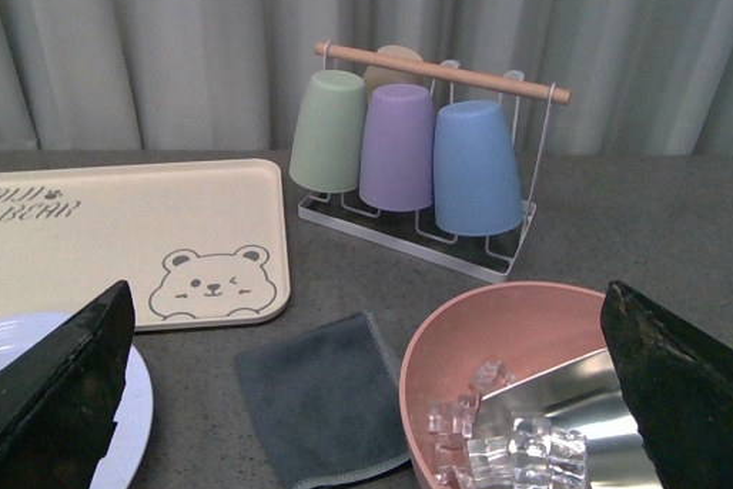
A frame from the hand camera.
where's the grey cloth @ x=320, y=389 from the tool tip, lateral vertical and depth
Answer in millimeters. Leave out the unit. Positive means left and down and forward. +1, +290, +211
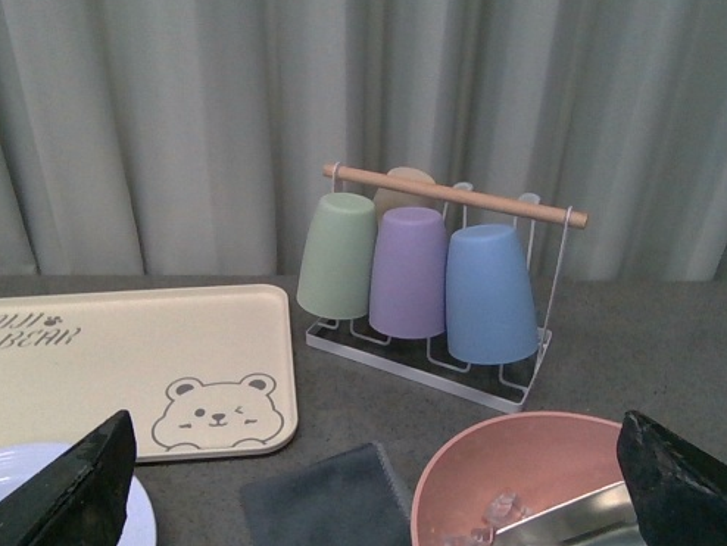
where's the grey cloth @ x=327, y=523 from the tool tip, lateral vertical and depth
Answer in millimeters. Leave out the unit. Count left and down and forward as positive. +1, +290, +210
